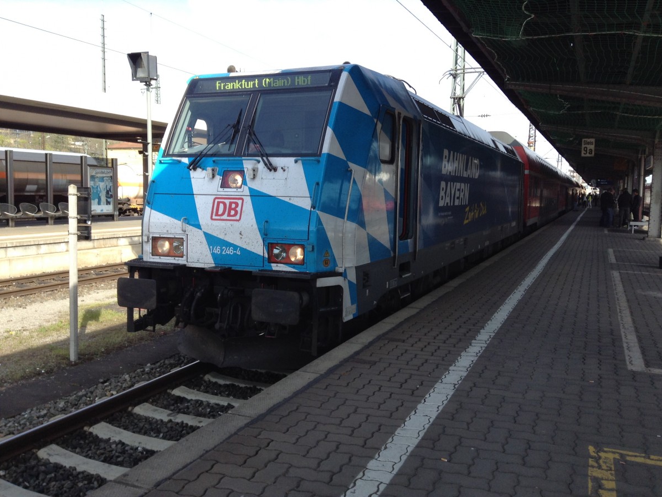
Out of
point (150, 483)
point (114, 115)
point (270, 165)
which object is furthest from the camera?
point (114, 115)

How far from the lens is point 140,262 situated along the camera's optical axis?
622 cm

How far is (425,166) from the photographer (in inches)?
324

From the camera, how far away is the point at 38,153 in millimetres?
22974

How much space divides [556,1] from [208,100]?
6.33m

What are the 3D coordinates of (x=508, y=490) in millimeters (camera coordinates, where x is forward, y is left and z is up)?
(3406, -990, -1350)

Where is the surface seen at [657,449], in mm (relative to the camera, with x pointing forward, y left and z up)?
(3995, -2140, -1311)

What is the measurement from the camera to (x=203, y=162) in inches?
251

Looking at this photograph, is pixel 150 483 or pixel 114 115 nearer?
pixel 150 483

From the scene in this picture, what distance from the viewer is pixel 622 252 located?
17.5m

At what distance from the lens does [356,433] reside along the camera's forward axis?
416 centimetres

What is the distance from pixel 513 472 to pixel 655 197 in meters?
22.3

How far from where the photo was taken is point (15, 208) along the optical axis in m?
20.8

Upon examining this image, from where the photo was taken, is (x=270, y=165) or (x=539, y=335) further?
(x=539, y=335)

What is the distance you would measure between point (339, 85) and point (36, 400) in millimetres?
4206

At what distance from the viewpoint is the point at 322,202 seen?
566cm

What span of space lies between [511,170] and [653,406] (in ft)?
43.7

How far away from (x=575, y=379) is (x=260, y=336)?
3015 millimetres

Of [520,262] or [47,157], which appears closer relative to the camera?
[520,262]

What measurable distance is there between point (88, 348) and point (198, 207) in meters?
2.63

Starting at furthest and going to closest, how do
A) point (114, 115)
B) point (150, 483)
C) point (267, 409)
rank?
point (114, 115) > point (267, 409) > point (150, 483)

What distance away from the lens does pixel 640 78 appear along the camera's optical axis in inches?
563

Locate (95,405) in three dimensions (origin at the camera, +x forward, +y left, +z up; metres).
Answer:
(5.23, 2.02, -1.35)
